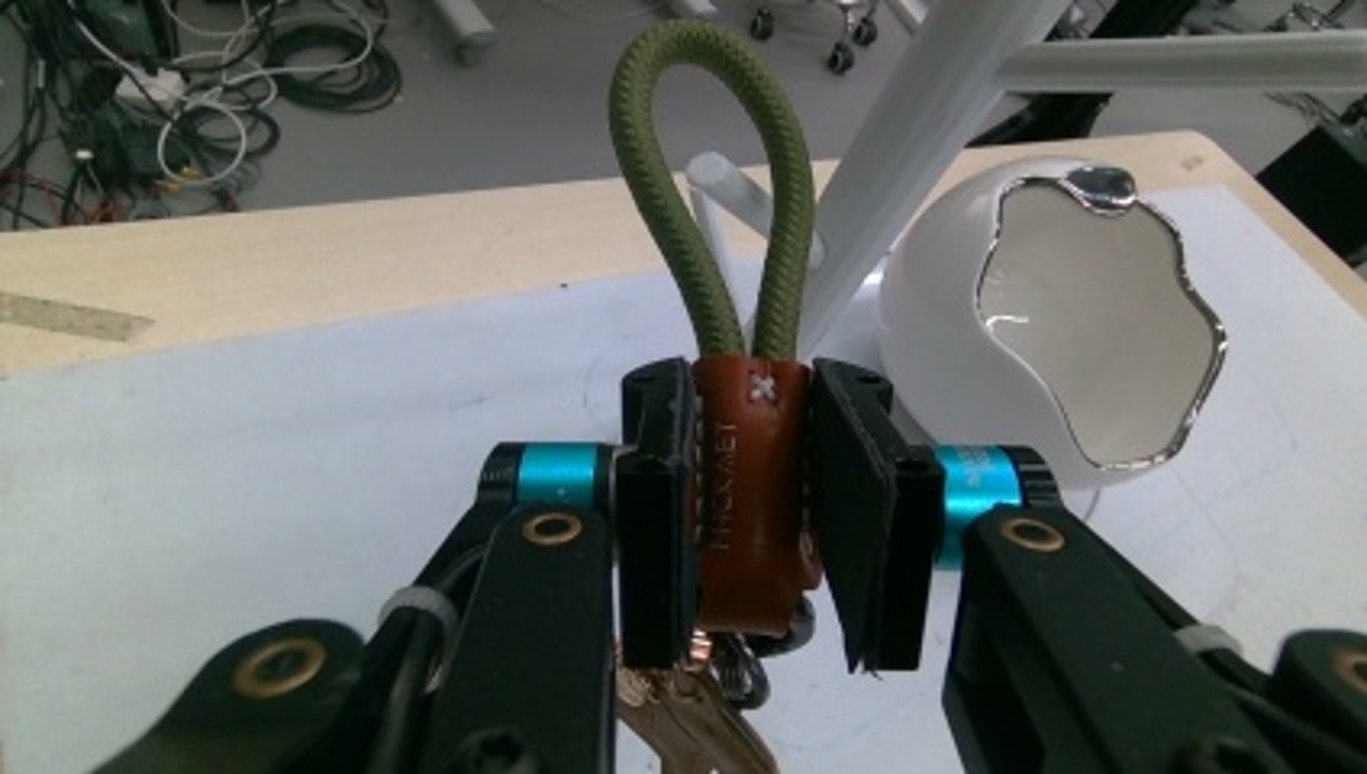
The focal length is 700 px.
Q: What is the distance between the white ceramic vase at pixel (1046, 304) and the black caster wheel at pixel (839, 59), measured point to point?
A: About 1716 mm
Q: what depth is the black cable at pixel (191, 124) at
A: About 1064 mm
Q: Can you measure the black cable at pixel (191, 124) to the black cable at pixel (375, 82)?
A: About 314 mm
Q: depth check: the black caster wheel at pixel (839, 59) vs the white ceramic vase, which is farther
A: The black caster wheel
